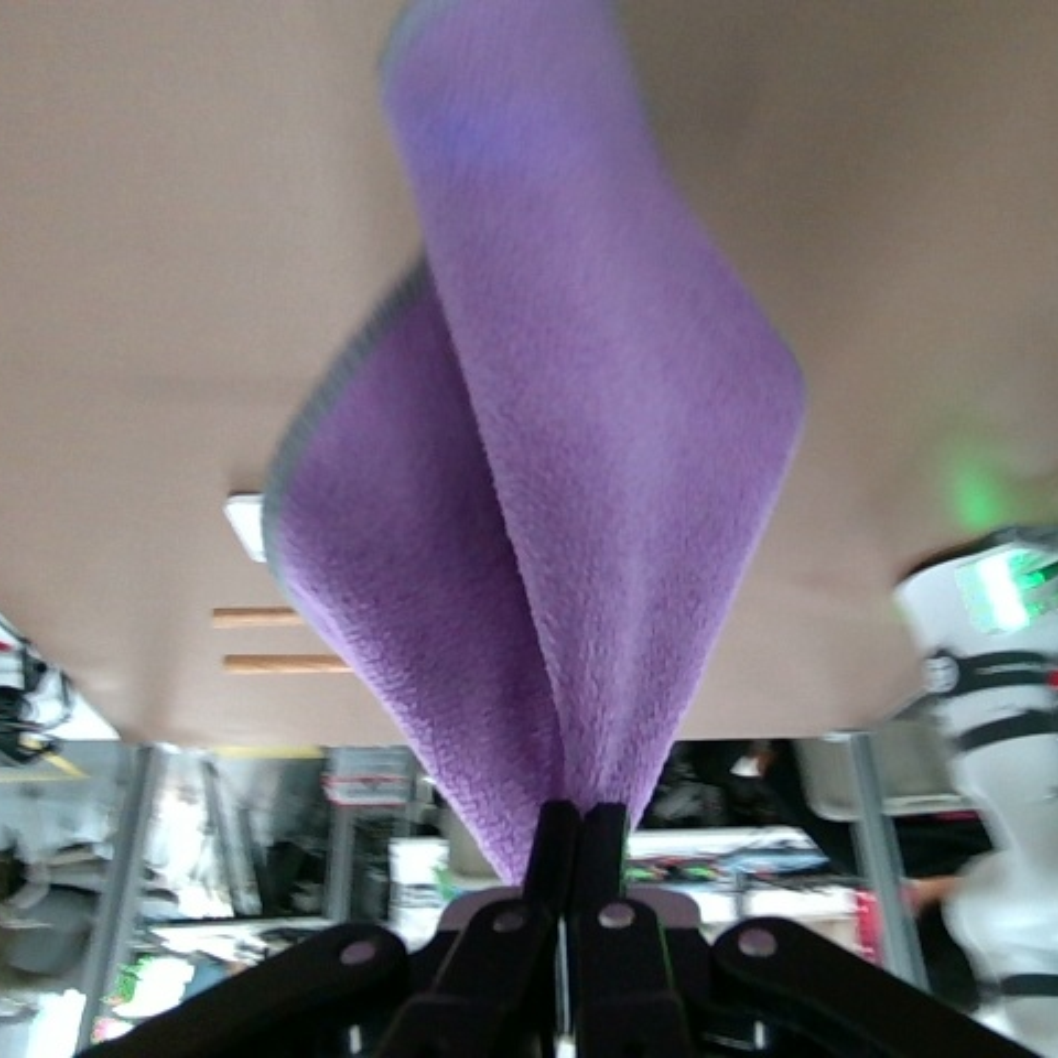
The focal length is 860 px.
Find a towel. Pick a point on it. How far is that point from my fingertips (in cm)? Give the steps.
Where the fingertips would meet: pixel (586, 843), depth: about 16.4 cm
Towel: pixel (560, 508), depth: about 18.4 cm
Ahead = object depth - fingertip depth = 18.4 - 16.4 = 2.0 cm
Right of the fingertips: about -0.7 cm
Down from the fingertips: about -6.5 cm
Straight-line distance = sqrt(ahead^2 + right^2 + down^2) = sqrt(2.0^2 + (-0.7)^2 + (-6.5)^2) = 6.8 cm
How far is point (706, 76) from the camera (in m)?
0.425
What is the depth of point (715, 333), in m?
0.226
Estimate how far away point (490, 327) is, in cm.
20.0
